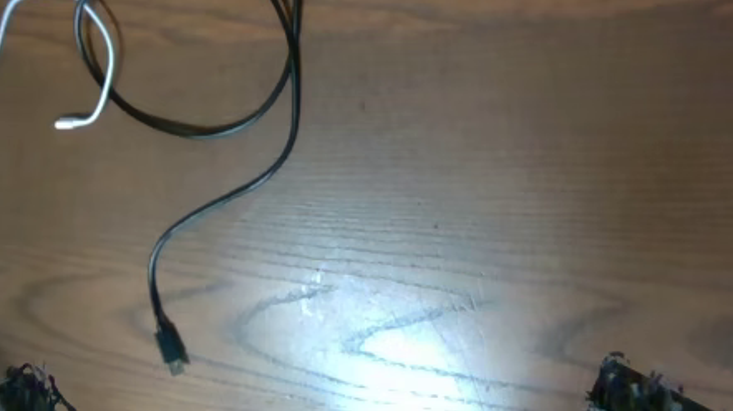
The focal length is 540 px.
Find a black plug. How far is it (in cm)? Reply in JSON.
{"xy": [169, 342], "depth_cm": 44.7}
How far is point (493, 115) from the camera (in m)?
0.34
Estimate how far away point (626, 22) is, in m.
0.31
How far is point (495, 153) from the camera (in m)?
0.35
